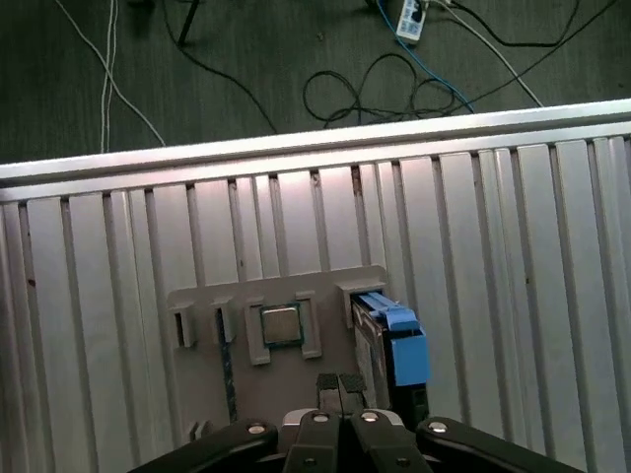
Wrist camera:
Along the viewing direction, how far away is point [280, 401]?
Answer:
About 36.5 cm
Let me check the distance from point [354, 314] to point [280, 401].
Answer:
About 11.6 cm
what depth is point [204, 457] at
Answer:
About 9.6 cm
Check which of point [155, 364] and point [266, 86] is farther from the camera.
Answer:
Point [266, 86]
